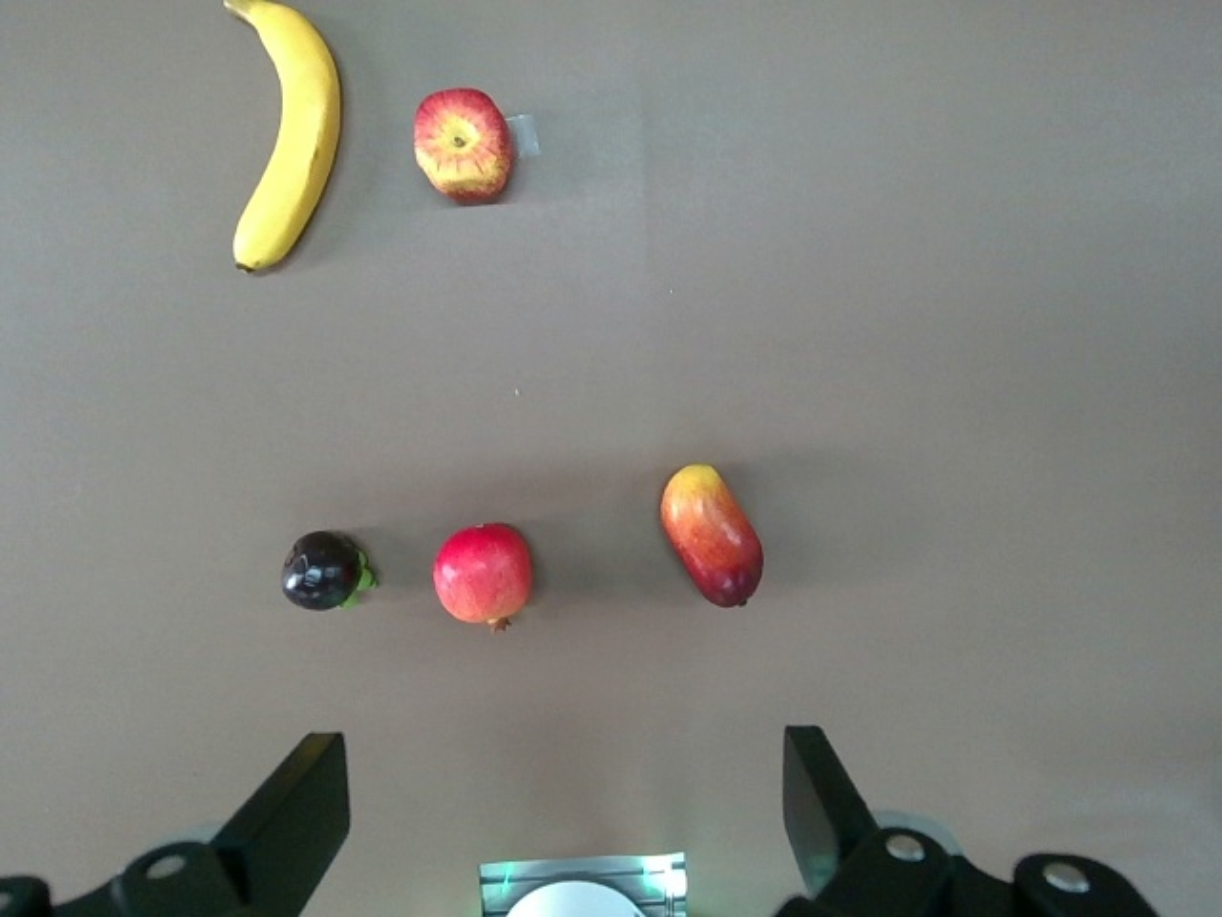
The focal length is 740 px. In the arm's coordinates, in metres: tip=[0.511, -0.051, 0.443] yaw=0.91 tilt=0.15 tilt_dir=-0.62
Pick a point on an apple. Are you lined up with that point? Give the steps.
Apple: pixel (464, 142)
Going straight down, the gripper lands at: (599, 410)
Error right in the picture: about -0.084 m
Error up in the picture: about 0.196 m
Picture right, in the arm's axes = (cos(yaw), sin(yaw)) = (cos(0.91), sin(0.91)) = (0.614, 0.790)
Picture up, in the arm's axes = (-sin(yaw), cos(yaw)) = (-0.790, 0.614)
Move = error right * picture right + error up * picture up = -0.084 * (0.614, 0.790) + 0.196 * (-0.790, 0.614) = (-0.206, 0.054) m
Target = tip + move = (0.511, -0.051) + (-0.206, 0.054) = (0.305, 0.003) m
Distance to move = sqrt((-0.206)^2 + 0.054^2) = 0.213 m
Lined up (within 0.02 m)? 0.213 >= 0.02, so no
